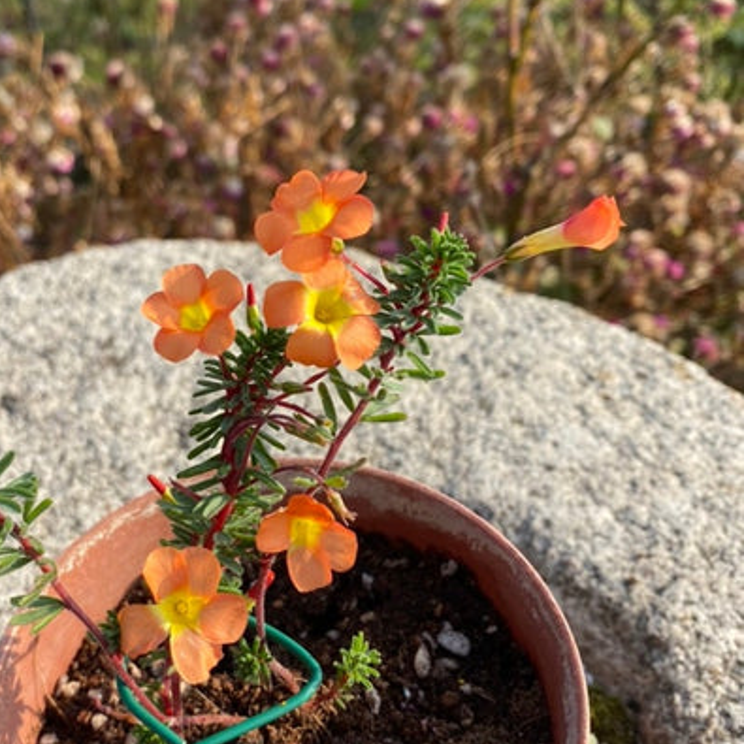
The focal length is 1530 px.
- How long is the orange flower cluster at x=319, y=270 in actual size, in meters? Number only.
= 0.032
- How much distance separates the camera from the orange flower cluster at x=319, y=270, in meters? Number only.
= 0.247
- depth from camera for the green twist tie at x=230, y=729
Measure in meters. Number only.
= 0.293
